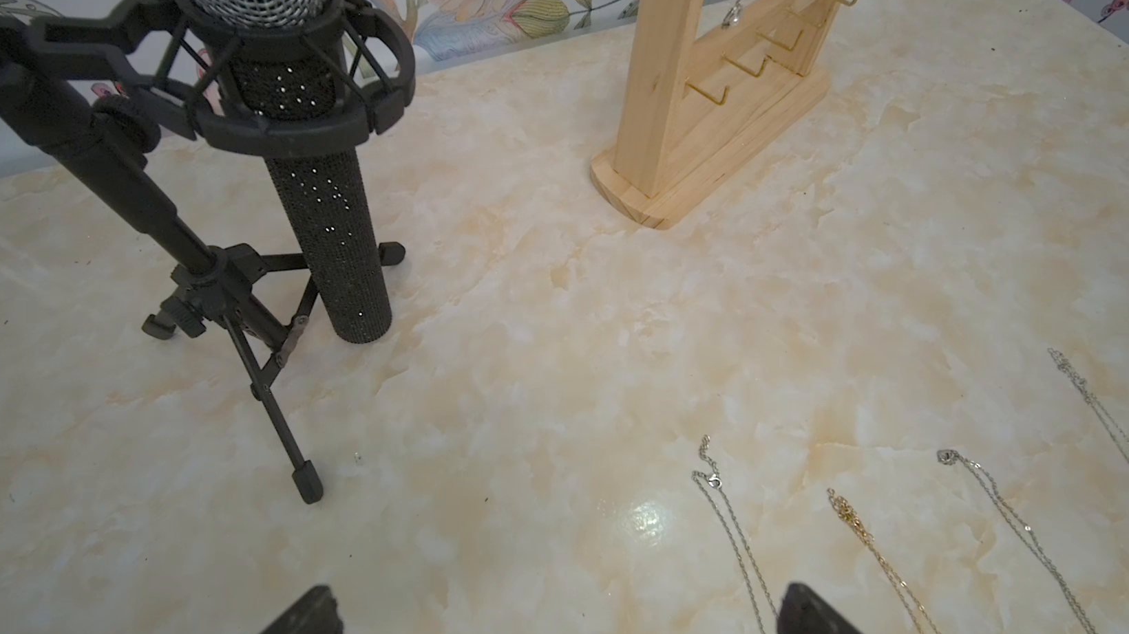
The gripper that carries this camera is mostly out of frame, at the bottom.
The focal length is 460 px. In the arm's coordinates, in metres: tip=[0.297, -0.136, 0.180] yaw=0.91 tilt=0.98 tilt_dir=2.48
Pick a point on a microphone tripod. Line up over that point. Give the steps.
Microphone tripod: at (92, 153)
Spot straight below the gripper: (561, 621)
Offset right in the image ≈ -0.173 m
Offset up in the image ≈ 0.140 m
Image right, in the arm's axes = (cos(yaw), sin(yaw)) = (cos(0.91), sin(0.91)) = (0.614, 0.790)
Image up, in the arm's axes = (-sin(yaw), cos(yaw)) = (-0.790, 0.614)
Move = offset right * image right + offset up * image up = -0.173 * (0.614, 0.790) + 0.140 * (-0.790, 0.614) = (-0.217, -0.051) m
Goal = tip + move = (0.297, -0.136) + (-0.217, -0.051) = (0.080, -0.187) m
Length of the move = sqrt((-0.217)^2 + (-0.051)^2) = 0.223 m
Lined up before moving (within 0.02 m)? 0.223 >= 0.02, so no
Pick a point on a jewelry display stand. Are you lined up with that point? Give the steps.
Jewelry display stand: at (661, 170)
Spot straight below the gripper: (561, 621)
Offset right in the image ≈ 0.073 m
Offset up in the image ≈ 0.272 m
Image right, in the arm's axes = (cos(yaw), sin(yaw)) = (cos(0.91), sin(0.91)) = (0.614, 0.790)
Image up, in the arm's axes = (-sin(yaw), cos(yaw)) = (-0.790, 0.614)
Move = offset right * image right + offset up * image up = 0.073 * (0.614, 0.790) + 0.272 * (-0.790, 0.614) = (-0.170, 0.225) m
Goal = tip + move = (0.297, -0.136) + (-0.170, 0.225) = (0.127, 0.089) m
Length of the move = sqrt((-0.170)^2 + 0.225^2) = 0.282 m
Lined up (within 0.02 m)? 0.282 >= 0.02, so no
